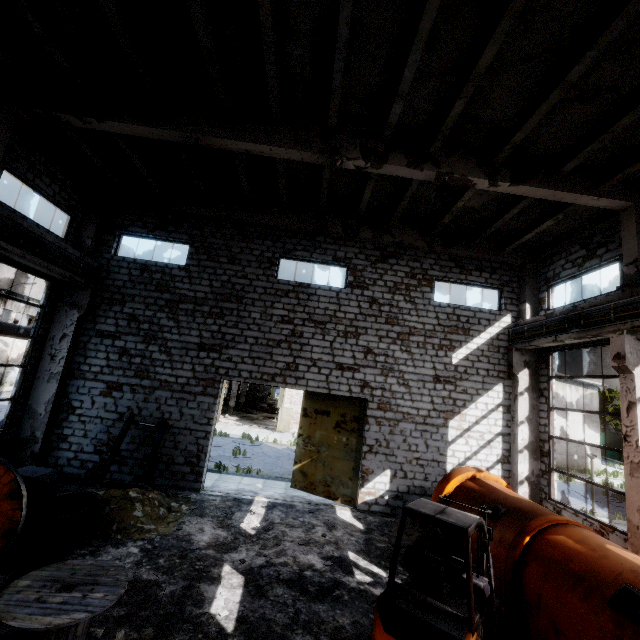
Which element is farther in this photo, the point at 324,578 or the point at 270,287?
the point at 270,287

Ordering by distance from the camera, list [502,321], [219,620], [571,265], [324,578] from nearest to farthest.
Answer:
[219,620] < [324,578] < [571,265] < [502,321]

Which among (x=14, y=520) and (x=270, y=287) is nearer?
(x=14, y=520)

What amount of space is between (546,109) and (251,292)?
10.0 metres

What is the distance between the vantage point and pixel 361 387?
12.1 metres

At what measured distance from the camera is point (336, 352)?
1226cm

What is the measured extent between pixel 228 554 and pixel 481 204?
12800mm

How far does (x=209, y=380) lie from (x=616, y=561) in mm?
11125

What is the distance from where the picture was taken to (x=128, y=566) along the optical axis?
6598 mm

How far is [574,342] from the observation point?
33.1ft

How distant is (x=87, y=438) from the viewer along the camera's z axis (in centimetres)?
1119

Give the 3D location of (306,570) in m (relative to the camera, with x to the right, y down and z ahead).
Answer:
(-0.31, 5.70, 7.28)

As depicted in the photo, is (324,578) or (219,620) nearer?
(219,620)

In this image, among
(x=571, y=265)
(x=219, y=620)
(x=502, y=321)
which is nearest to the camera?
(x=219, y=620)

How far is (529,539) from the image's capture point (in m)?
6.05

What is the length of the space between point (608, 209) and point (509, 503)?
9.27 metres

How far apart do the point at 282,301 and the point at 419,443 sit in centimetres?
739

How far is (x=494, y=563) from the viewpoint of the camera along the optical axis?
6.54 meters

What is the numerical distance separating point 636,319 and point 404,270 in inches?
278

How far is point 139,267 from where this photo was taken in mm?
12461

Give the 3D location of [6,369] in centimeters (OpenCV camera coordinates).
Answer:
(-3389, 535, 3459)

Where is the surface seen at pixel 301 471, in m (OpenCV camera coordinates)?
(-0.74, 6.04, 12.76)

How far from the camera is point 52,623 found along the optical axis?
409cm
